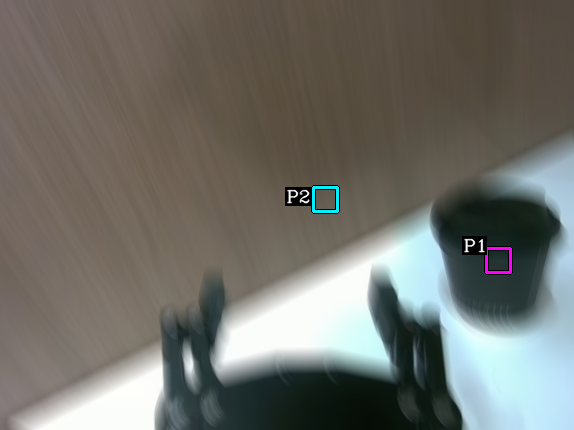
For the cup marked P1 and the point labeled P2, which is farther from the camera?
The point labeled P2.
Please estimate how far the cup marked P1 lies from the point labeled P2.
8.3 in.
